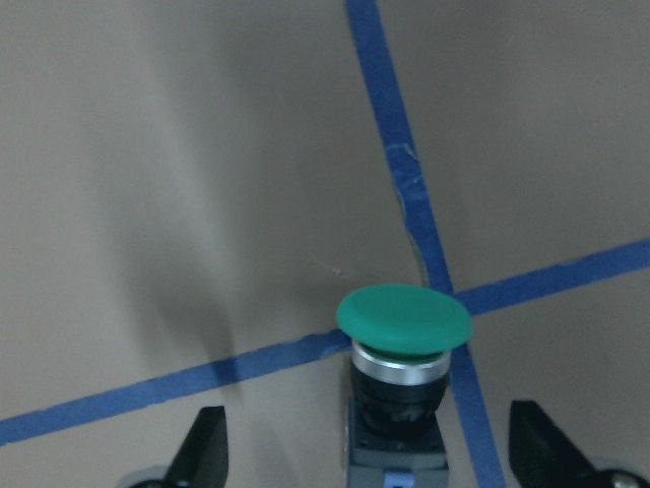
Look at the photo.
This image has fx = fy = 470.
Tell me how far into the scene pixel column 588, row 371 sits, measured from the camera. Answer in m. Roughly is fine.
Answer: about 0.17 meters
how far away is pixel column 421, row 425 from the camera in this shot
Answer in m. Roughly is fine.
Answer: about 0.14 meters
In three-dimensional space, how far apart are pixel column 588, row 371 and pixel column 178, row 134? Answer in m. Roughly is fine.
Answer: about 0.17 meters
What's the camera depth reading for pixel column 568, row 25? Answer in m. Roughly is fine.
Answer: about 0.15 meters
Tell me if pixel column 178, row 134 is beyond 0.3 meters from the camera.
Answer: nope
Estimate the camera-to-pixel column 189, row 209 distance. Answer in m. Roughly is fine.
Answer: about 0.16 meters
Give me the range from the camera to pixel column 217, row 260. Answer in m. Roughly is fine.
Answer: about 0.17 meters
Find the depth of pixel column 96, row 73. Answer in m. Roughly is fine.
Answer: about 0.16 meters
